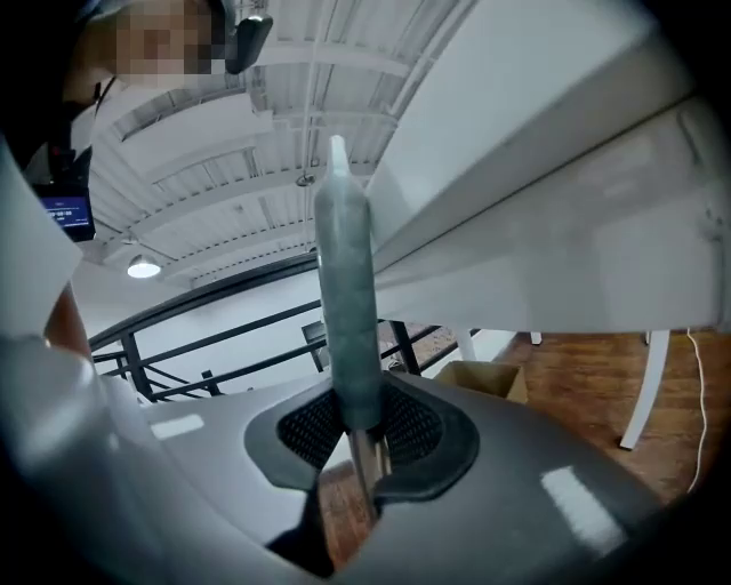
Could you tell me how far apart point (265, 297) and point (302, 181) really are in meters?
Best guess: 4.29 m.
Tell me the distance between point (276, 269) and point (462, 366). Measure in meters.
It's about 0.88 m.
How far from the camera would you say point (229, 173) is in meters?
I'd estimate 1.82 m.
Say the depth of point (276, 269). Measure in meters.
That's 0.69 m.
How much more distant than point (462, 366) is point (265, 297) in meters?
by 4.51 m
Next: depth of point (286, 295) minus depth of point (302, 181). Measure in meters.
Close to 3.39 m.
Give the 3D distance separating point (382, 130) and point (286, 295). Measure in meters.
roughly 5.07 m
